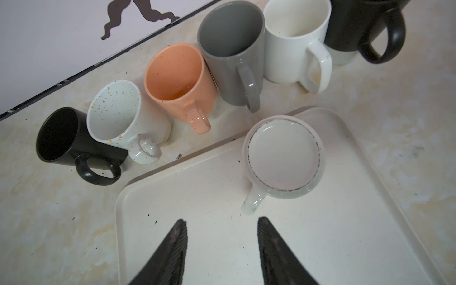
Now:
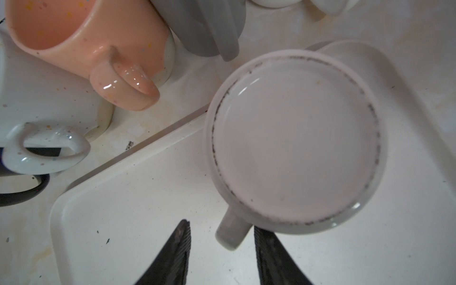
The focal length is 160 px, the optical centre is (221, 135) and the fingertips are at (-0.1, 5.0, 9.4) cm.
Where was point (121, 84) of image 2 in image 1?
[200, 119]
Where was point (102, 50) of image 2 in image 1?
[191, 103]
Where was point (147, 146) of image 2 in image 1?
[193, 157]
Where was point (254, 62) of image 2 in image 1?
[269, 119]
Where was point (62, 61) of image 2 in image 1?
[173, 106]
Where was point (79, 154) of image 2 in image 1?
[158, 156]
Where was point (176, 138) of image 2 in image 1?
[213, 154]
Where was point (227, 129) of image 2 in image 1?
[256, 149]
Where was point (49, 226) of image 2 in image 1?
[115, 208]
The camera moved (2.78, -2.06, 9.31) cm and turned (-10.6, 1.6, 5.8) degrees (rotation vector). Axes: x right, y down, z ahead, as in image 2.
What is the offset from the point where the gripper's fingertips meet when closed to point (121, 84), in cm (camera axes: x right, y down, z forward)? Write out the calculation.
Same point in image 1: (200, 119)
Lens distortion: small
With the camera's turn undone = (200, 119) rotated by (10.6, -1.6, -5.8) degrees = (191, 91)
Disparity in x = 191 - 121 = 70 px
Pixels from centre = 191 - 221 = -30 px
Depth = (focal length * move right - pixels from centre * move ahead) / disparity = (160 * 2.78 - (-30) * 9.31) / 70 = (444.8 - (-279.3)) / 70 = 724.1 / 70 = 10.3 cm
Right of the camera: about -6.4 cm
Down from the camera: about -3.1 cm
From the fingertips = (right, down, depth) - fingertips = (-6.4, -3.1, 10.3) - (-0.1, 5.0, 9.4) = (-6.3, -8.1, 0.9) cm
Is that point where the fingertips would close? no
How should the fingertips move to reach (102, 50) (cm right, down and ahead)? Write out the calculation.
Same point in image 1: (191, 103)
Lens distortion: small
With the camera's turn undone = (191, 103) rotated by (10.6, -1.6, -5.8) degrees = (180, 74)
Disparity in x = 180 - 102 = 78 px
Pixels from centre = 180 - 221 = -41 px
Depth = (focal length * move right - pixels from centre * move ahead) / disparity = (160 * 2.78 - (-41) * 9.31) / 78 = (444.8 - (-381.71)) / 78 = 826.51 / 78 = 10.6 cm
Right of the camera: about -7.9 cm
Down from the camera: about -5.3 cm
From the fingertips = (right, down, depth) - fingertips = (-7.9, -5.3, 10.6) - (-0.1, 5.0, 9.4) = (-7.8, -10.3, 1.2) cm
Is that point where the fingertips would close? no
